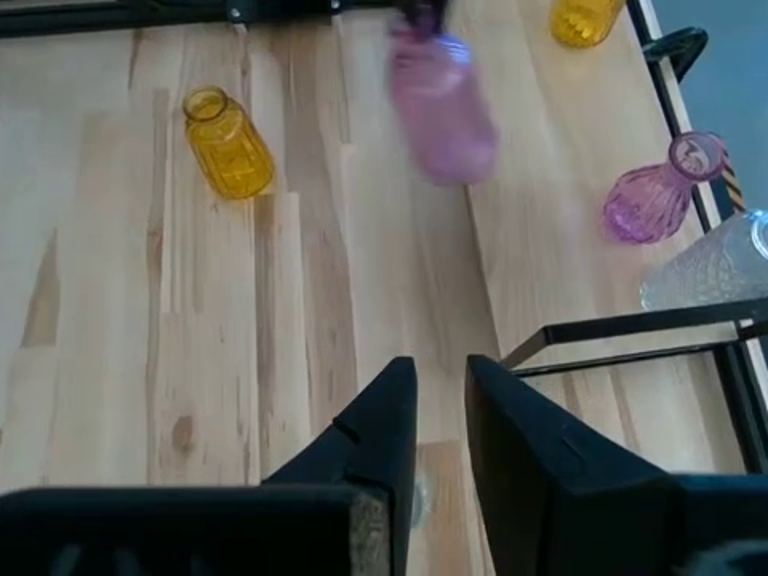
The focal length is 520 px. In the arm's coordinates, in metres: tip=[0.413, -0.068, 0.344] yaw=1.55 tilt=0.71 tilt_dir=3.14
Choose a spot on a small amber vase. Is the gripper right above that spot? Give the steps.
Small amber vase: pixel (228, 144)
Where the gripper would land: (411, 453)
Gap right in the picture ≈ -0.156 m
Gap up in the picture ≈ 0.245 m
Picture right, in the arm's axes = (cos(yaw), sin(yaw)) = (cos(1.55), sin(1.55)) = (0.021, 1.000)
Picture up, in the arm's axes = (-sin(yaw), cos(yaw)) = (-1.000, 0.021)
Move = gap right × picture right + gap up × picture up = -0.156 × (0.021, 1.000) + 0.245 × (-1.000, 0.021) = (-0.248, -0.151) m
New position = tip + move = (0.413, -0.068) + (-0.248, -0.151) = (0.165, -0.219) m
Length of the move = √((-0.248)² + (-0.151)²) = 0.290 m
Lined up (within 0.02 m)? 0.290 ≥ 0.02, so no
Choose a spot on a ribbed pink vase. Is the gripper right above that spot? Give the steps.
Ribbed pink vase: pixel (647, 205)
Where the gripper would land: (411, 453)
Gap right in the picture ≈ 0.178 m
Gap up in the picture ≈ 0.176 m
Picture right, in the arm's axes = (cos(yaw), sin(yaw)) = (cos(1.55), sin(1.55)) = (0.021, 1.000)
Picture up, in the arm's axes = (-sin(yaw), cos(yaw)) = (-1.000, 0.021)
Move = gap right × picture right + gap up × picture up = 0.178 × (0.021, 1.000) + 0.176 × (-1.000, 0.021) = (-0.172, 0.182) m
New position = tip + move = (0.413, -0.068) + (-0.172, 0.182) = (0.241, 0.114) m
Length of the move = √((-0.172)² + 0.182²) = 0.250 m
Lined up (within 0.02 m)? 0.250 ≥ 0.02, so no
